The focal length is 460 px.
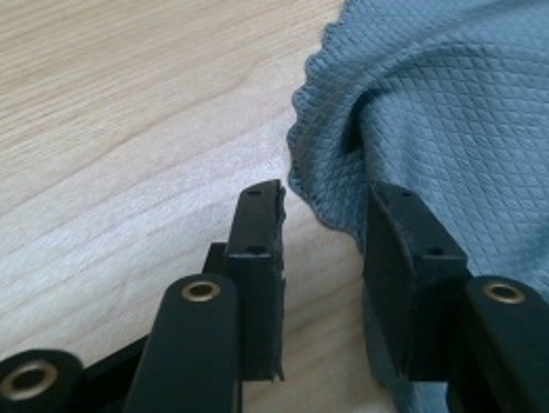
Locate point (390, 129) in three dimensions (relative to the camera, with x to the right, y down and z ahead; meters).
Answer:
(0.028, -0.018, 0.109)

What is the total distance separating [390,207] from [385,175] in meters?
0.019

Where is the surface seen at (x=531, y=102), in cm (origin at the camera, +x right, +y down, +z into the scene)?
(6.4, -2.6, 11.1)

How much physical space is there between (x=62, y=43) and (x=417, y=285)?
127 millimetres

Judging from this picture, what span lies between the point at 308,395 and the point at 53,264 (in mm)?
71

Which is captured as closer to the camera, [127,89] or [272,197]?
[272,197]

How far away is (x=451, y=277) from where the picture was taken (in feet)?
0.238

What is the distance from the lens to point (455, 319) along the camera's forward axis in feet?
0.240

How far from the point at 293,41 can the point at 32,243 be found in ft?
0.318

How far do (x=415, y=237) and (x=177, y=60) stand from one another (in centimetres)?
9.7

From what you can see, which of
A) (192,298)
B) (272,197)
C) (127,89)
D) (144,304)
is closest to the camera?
(192,298)

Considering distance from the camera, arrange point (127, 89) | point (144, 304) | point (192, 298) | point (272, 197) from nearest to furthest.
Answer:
1. point (192, 298)
2. point (272, 197)
3. point (144, 304)
4. point (127, 89)

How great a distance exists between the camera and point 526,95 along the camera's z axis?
111mm

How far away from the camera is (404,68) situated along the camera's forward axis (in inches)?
4.49

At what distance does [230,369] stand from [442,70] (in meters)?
0.092

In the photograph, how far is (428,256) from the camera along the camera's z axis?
72 millimetres

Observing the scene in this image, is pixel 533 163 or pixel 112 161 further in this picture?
pixel 112 161

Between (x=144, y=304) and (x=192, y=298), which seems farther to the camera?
(x=144, y=304)

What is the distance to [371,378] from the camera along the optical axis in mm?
113

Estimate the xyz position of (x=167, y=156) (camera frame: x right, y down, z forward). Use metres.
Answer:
(-0.030, -0.014, 0.129)

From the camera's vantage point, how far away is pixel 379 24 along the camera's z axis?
0.142m

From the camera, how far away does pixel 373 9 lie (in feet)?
0.484

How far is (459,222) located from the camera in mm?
106
